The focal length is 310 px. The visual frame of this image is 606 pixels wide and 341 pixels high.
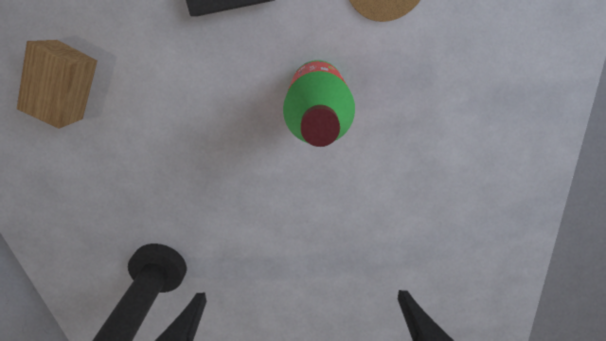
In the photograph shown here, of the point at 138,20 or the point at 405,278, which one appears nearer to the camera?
the point at 138,20

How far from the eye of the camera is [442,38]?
0.363 m

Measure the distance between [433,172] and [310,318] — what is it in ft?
1.120

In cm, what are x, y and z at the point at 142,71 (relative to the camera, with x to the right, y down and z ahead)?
(-20.1, -12.4, 38.9)

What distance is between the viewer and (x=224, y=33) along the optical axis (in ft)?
1.206

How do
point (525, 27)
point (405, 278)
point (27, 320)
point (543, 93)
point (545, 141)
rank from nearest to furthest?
point (525, 27), point (543, 93), point (545, 141), point (405, 278), point (27, 320)

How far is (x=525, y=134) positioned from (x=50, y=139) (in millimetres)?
644

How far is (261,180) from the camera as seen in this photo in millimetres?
449

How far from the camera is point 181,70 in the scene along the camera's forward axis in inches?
15.24

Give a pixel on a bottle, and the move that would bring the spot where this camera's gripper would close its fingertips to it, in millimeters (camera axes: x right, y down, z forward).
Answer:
[314, 94], offset (10, -121, 107)

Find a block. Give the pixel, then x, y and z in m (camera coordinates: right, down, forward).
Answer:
[55, 82], at (-0.281, -0.099, 0.352)

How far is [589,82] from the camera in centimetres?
37.9

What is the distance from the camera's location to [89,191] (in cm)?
46.5

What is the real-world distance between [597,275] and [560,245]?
0.255 m

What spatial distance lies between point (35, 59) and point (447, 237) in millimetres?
583

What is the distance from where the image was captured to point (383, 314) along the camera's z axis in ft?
1.819

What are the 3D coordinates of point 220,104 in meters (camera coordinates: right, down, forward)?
(-0.108, -0.086, 0.404)

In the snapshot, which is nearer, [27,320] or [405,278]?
[405,278]

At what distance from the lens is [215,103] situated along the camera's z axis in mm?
403
